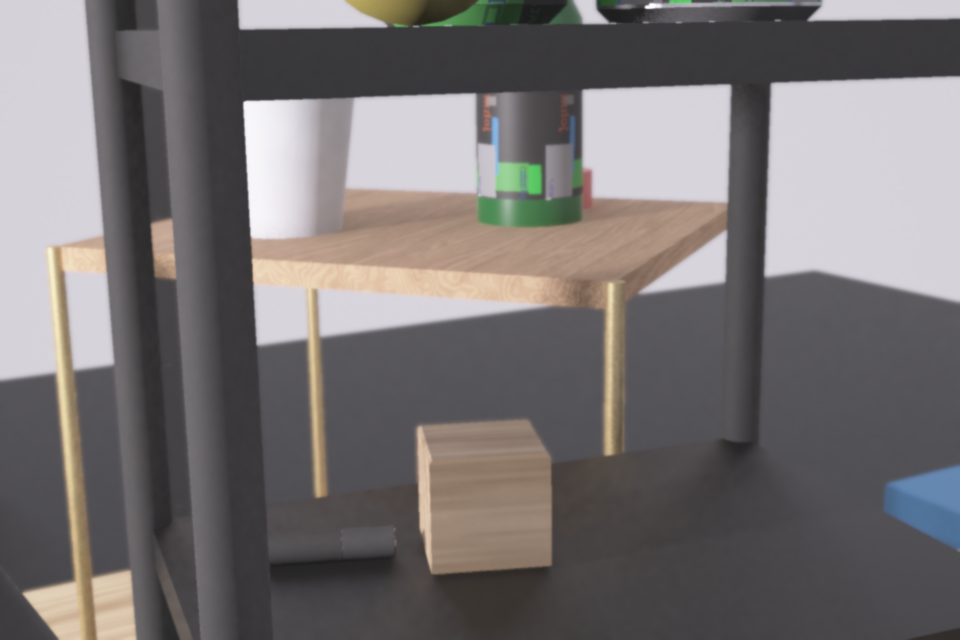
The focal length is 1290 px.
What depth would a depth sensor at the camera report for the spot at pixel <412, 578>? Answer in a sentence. In camera coordinates, the spot at pixel <412, 578> has a depth of 42.3 centimetres.
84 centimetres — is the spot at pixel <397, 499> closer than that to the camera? yes
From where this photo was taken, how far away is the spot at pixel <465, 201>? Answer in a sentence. From the viewpoint of this photo, the spot at pixel <465, 201> is 80.8 centimetres away.
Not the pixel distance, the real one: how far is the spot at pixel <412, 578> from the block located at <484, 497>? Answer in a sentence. A straight line from the spot at pixel <412, 578> to the block located at <484, 497> would be 3.6 centimetres long.
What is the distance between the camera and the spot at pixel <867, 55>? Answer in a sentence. The spot at pixel <867, 55> has a depth from the camera of 33.0 centimetres.
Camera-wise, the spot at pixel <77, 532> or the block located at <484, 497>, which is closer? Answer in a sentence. When the spot at pixel <77, 532> and the block located at <484, 497> are compared by distance to the camera, the closer is the block located at <484, 497>.
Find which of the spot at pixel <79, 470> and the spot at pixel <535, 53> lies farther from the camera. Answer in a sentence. Of the spot at pixel <79, 470> and the spot at pixel <535, 53>, the camera is farther from the spot at pixel <79, 470>.
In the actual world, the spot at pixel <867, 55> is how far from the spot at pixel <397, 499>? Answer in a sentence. The real-world distance between the spot at pixel <867, 55> and the spot at pixel <397, 499> is approximately 25.0 centimetres.
